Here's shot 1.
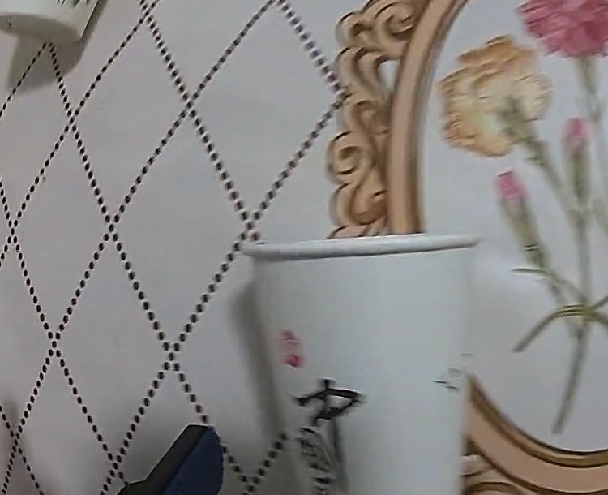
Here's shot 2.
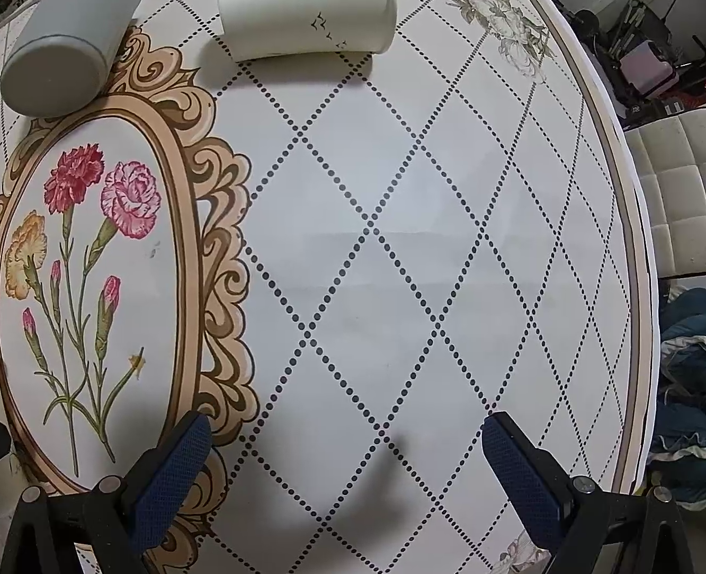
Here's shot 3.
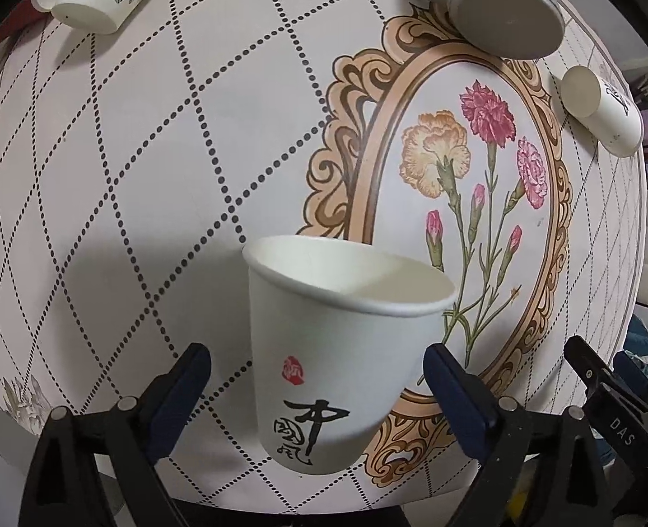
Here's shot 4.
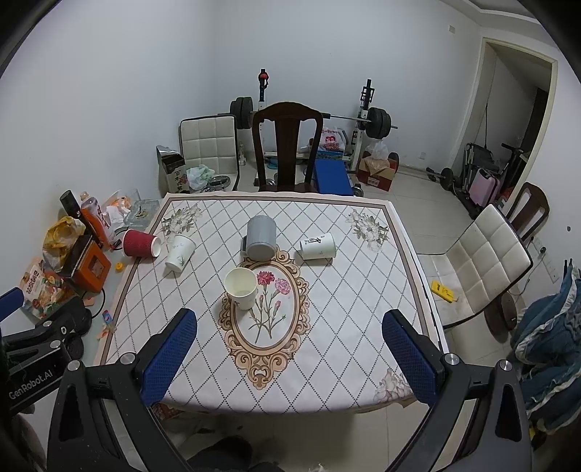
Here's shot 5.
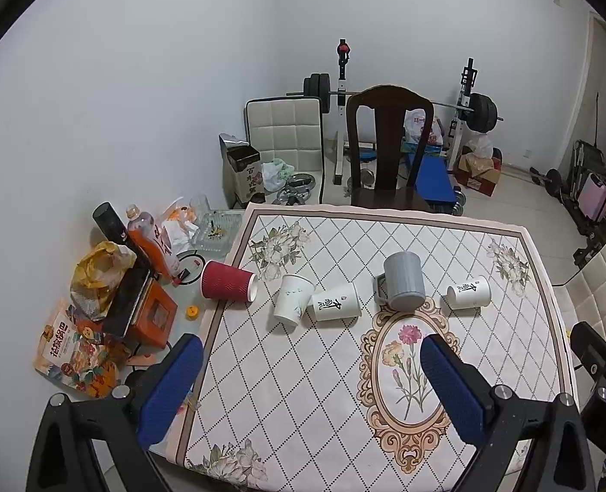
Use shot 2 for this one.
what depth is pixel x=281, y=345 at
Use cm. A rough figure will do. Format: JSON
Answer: {"answer_cm": 15}
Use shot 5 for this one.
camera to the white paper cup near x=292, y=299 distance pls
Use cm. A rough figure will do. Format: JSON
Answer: {"answer_cm": 50}
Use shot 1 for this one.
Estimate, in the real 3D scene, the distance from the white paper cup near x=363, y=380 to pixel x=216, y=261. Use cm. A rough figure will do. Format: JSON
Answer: {"answer_cm": 9}
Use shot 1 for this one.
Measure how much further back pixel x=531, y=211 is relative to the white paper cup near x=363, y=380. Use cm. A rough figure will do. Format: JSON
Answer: {"answer_cm": 5}
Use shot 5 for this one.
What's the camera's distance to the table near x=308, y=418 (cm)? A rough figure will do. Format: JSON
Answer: {"answer_cm": 39}
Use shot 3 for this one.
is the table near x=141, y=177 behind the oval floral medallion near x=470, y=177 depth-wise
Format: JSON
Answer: {"answer": false}
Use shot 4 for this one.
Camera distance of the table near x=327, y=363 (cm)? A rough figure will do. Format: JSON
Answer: {"answer_cm": 43}
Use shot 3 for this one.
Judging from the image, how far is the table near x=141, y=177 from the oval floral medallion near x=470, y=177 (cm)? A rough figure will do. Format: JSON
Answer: {"answer_cm": 18}
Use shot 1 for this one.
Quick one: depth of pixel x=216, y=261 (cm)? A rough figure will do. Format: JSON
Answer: {"answer_cm": 20}
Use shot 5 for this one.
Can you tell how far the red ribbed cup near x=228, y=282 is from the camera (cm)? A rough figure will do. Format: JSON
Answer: {"answer_cm": 52}
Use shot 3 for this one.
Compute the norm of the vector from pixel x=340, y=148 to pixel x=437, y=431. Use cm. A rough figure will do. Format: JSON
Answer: {"answer_cm": 20}
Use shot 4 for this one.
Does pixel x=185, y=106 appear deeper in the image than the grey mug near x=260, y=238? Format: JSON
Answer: {"answer": true}
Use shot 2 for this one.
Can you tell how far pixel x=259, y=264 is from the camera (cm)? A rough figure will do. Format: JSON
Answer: {"answer_cm": 15}
